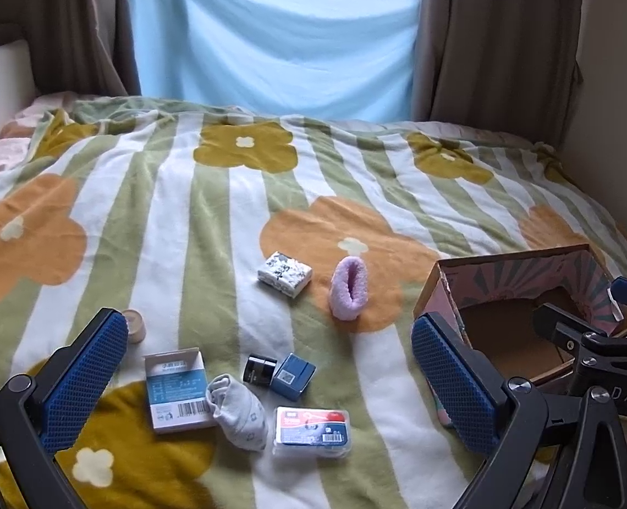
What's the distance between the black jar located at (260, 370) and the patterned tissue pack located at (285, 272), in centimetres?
14.7 centimetres
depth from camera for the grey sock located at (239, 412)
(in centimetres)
29.3 centimetres
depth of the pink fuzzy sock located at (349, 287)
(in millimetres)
432 millimetres
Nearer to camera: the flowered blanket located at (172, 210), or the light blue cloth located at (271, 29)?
the flowered blanket
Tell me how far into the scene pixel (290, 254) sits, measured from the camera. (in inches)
19.9 inches
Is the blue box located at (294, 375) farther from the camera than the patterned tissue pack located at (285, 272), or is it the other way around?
the patterned tissue pack
